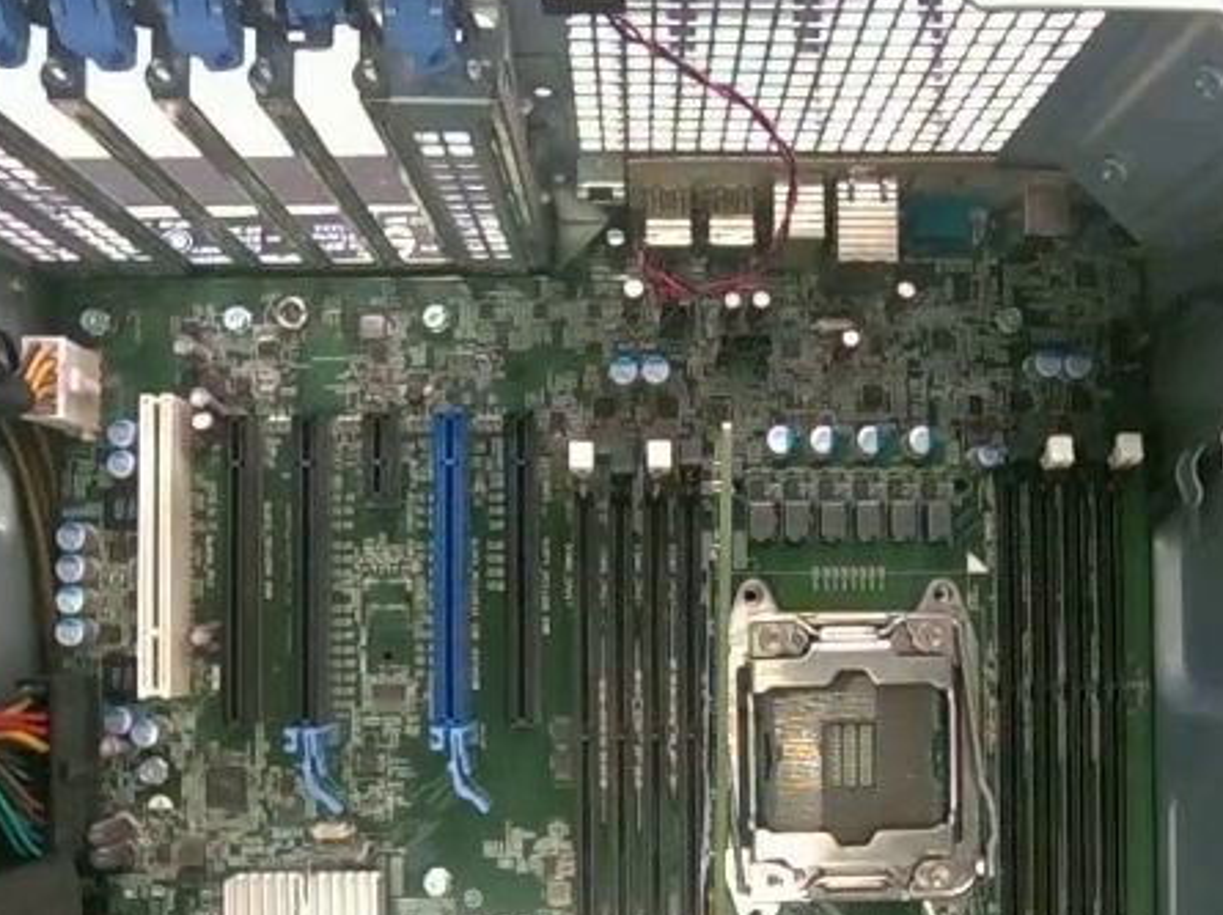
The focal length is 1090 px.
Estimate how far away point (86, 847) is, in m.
0.30
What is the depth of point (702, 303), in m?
0.32
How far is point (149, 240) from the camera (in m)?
0.29
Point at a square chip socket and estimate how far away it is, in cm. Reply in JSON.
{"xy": [850, 732], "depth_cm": 31.8}
